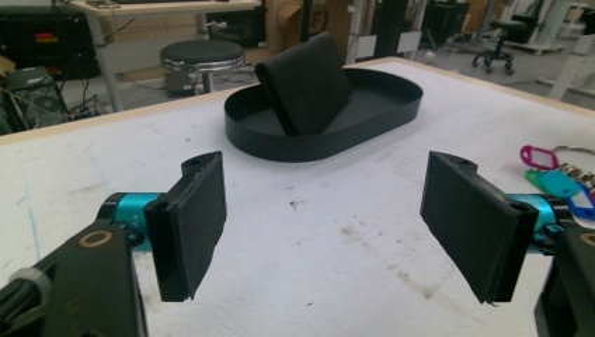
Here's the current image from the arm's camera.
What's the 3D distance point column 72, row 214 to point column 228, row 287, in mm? about 146 mm
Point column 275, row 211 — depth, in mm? about 250 mm
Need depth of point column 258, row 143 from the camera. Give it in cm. about 30.4 cm
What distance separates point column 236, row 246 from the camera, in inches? about 8.6 in
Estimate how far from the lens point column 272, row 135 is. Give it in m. about 0.294 m
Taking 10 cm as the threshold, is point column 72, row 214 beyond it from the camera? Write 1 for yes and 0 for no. 1
